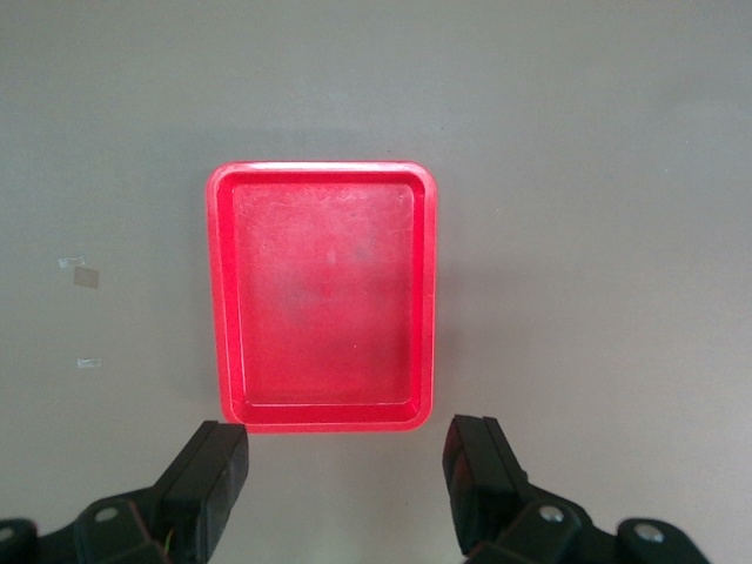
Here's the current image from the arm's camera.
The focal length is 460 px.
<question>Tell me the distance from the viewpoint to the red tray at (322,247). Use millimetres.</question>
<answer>558 mm</answer>
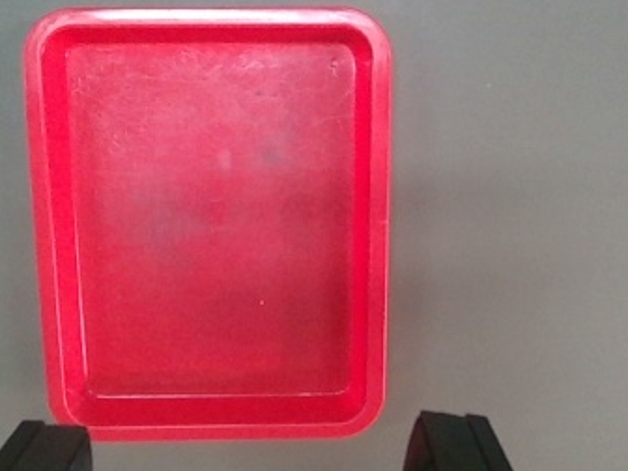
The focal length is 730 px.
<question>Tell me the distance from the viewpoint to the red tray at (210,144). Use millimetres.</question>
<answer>557 mm</answer>
